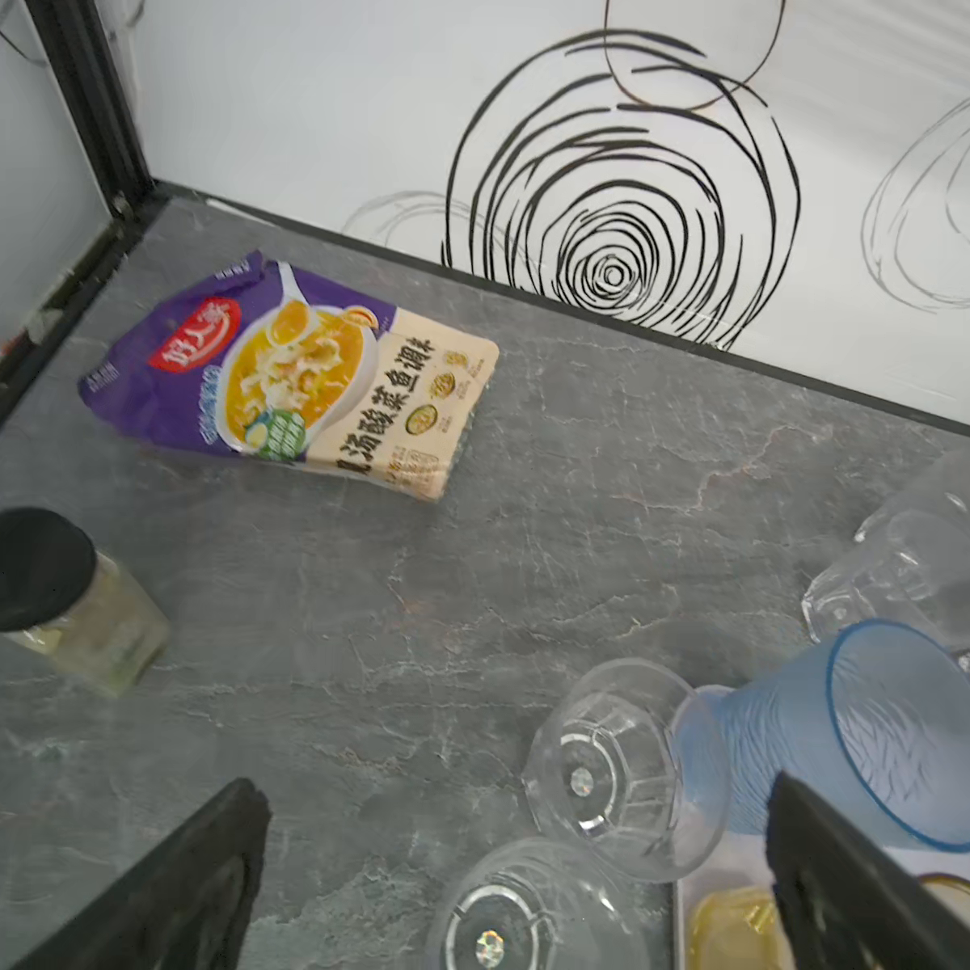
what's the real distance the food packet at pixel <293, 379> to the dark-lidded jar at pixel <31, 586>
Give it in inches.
7.9 in

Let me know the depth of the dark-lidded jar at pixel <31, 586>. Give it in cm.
19.7 cm

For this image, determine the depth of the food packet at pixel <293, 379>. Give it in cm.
36.8 cm

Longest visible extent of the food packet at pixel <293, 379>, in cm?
23.8 cm

